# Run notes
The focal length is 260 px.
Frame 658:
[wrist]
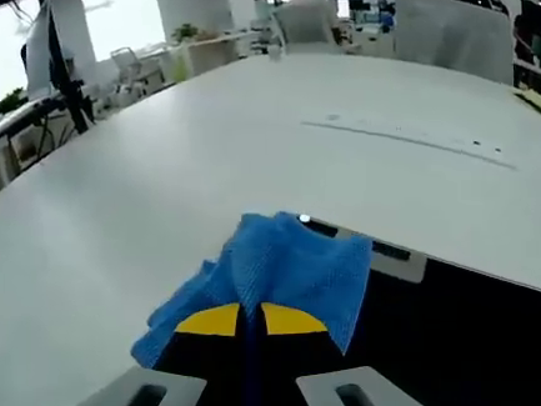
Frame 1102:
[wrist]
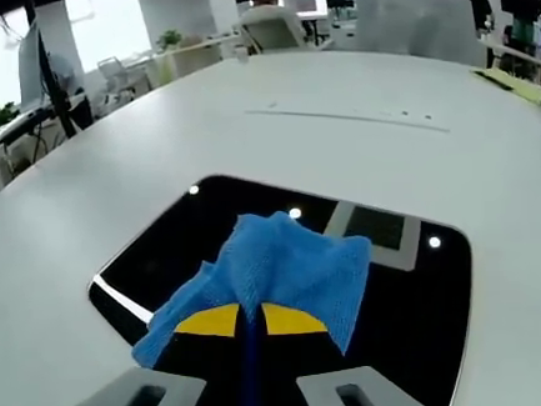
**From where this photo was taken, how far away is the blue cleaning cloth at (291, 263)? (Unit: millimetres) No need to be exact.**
133 millimetres

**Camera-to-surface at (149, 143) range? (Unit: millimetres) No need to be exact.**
350 millimetres

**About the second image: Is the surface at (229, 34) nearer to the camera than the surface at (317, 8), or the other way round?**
The surface at (317, 8)

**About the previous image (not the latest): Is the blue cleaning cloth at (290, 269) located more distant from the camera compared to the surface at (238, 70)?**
No

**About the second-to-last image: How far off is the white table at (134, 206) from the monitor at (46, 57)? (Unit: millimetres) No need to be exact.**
478 millimetres

